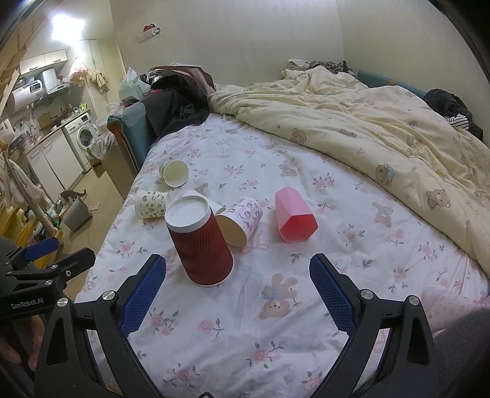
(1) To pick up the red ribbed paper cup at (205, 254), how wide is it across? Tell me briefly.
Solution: Best guess: 6.4 centimeters.
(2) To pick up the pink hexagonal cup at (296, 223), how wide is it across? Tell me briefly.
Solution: 5.7 centimeters
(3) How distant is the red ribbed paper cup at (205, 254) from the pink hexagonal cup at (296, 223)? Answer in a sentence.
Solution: The distance is about 14.8 centimeters.
